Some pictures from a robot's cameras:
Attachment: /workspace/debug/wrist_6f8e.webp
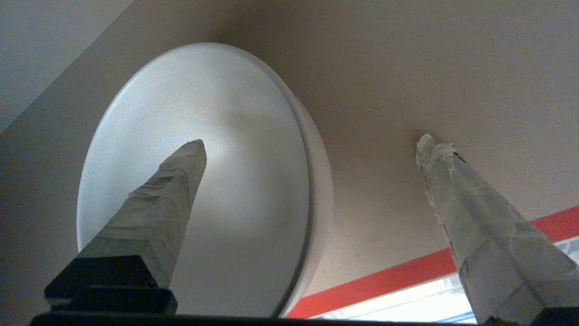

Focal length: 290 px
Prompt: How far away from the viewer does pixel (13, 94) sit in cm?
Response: around 30.5 centimeters

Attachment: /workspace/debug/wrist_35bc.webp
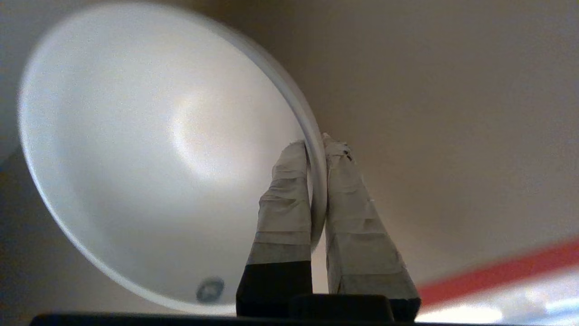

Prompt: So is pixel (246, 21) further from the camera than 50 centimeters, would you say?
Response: no

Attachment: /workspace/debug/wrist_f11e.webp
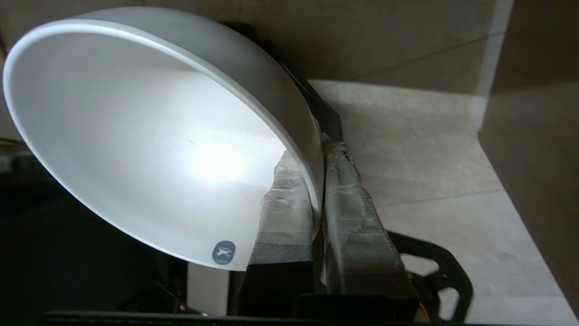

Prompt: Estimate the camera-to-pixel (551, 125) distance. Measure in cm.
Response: around 32.2 centimeters

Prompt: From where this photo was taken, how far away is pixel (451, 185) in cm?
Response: around 67.2 centimeters

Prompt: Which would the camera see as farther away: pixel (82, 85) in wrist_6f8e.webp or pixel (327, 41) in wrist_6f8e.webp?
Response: pixel (82, 85) in wrist_6f8e.webp

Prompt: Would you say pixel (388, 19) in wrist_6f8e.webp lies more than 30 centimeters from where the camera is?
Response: no

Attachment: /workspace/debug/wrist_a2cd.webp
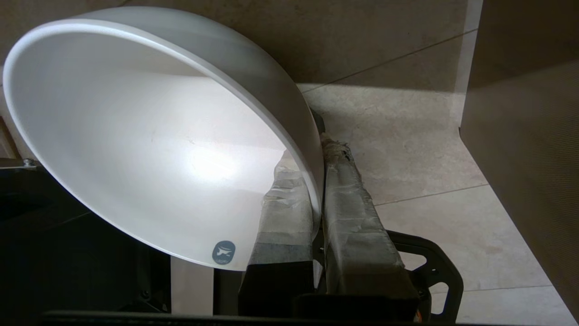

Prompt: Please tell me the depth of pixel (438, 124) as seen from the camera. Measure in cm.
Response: around 61.7 centimeters

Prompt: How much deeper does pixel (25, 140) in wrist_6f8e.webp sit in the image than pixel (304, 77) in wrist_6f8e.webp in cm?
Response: around 14.6 centimeters

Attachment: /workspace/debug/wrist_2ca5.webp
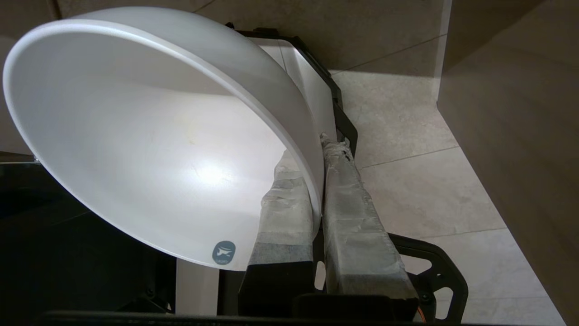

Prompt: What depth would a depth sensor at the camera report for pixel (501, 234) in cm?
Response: around 99.3 centimeters

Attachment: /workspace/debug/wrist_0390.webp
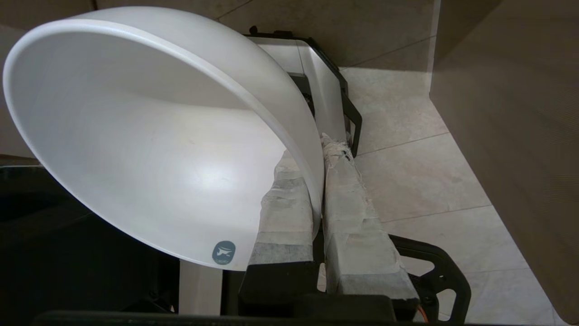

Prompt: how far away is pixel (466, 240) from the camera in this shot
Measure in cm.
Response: around 120.8 centimeters

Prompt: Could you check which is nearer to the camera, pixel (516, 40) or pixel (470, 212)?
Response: pixel (516, 40)

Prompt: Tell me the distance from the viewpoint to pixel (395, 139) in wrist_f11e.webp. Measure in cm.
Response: around 66.2 centimeters

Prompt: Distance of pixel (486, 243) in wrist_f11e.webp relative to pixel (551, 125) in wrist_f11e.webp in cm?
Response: around 50.0 centimeters

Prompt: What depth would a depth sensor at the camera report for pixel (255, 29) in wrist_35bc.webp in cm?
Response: around 19.5 centimeters

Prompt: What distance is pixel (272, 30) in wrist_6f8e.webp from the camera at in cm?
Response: around 19.0 centimeters

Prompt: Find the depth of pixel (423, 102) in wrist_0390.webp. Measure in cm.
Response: around 101.4 centimeters

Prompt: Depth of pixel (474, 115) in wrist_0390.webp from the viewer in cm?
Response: around 51.9 centimeters

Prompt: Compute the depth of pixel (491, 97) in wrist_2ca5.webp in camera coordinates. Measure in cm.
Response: around 44.8 centimeters

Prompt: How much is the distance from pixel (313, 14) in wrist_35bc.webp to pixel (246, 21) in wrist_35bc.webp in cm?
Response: around 5.2 centimeters

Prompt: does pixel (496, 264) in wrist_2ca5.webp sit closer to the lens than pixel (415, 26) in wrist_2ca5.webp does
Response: no

